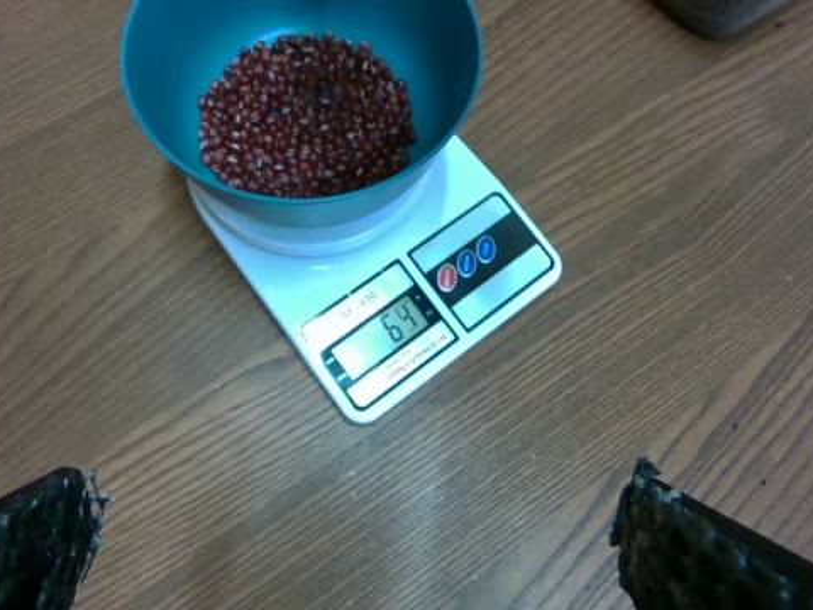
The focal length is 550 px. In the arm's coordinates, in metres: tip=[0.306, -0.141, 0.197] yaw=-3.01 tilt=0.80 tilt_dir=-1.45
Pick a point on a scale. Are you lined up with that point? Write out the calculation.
Scale: at (387, 288)
Spot straight below the gripper: (355, 502)
Offset right in the image: about 0.016 m
Offset up in the image: about 0.111 m
Image right, in the arm's axes = (cos(yaw), sin(yaw)) = (cos(-3.01), sin(-3.01)) = (-0.991, -0.131)
Image up, in the arm's axes = (-sin(yaw), cos(yaw)) = (0.131, -0.991)
Move = offset right * image right + offset up * image up = 0.016 * (-0.991, -0.131) + 0.111 * (0.131, -0.991) = (-0.001, -0.112) m
New position = tip + move = (0.306, -0.141) + (-0.001, -0.112) = (0.305, -0.253) m
Distance to move = sqrt((-0.001)^2 + (-0.112)^2) = 0.112 m
Lined up (within 0.02 m)? 0.112 >= 0.02, so no
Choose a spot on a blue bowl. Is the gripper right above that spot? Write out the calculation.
Blue bowl: at (183, 41)
Spot straight below the gripper: (355, 502)
Offset right in the image: about -0.093 m
Offset up in the image: about 0.227 m
Image right, in the arm's axes = (cos(yaw), sin(yaw)) = (cos(-3.01), sin(-3.01)) = (-0.991, -0.131)
Image up, in the arm's axes = (-sin(yaw), cos(yaw)) = (0.131, -0.991)
Move = offset right * image right + offset up * image up = -0.093 * (-0.991, -0.131) + 0.227 * (0.131, -0.991) = (0.122, -0.213) m
New position = tip + move = (0.306, -0.141) + (0.122, -0.213) = (0.428, -0.354) m
Distance to move = sqrt(0.122^2 + (-0.213)^2) = 0.245 m
Lined up (within 0.02 m)? 0.245 >= 0.02, so no
